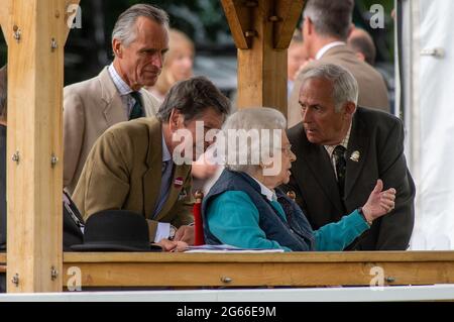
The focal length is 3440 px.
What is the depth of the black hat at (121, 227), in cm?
1327.3
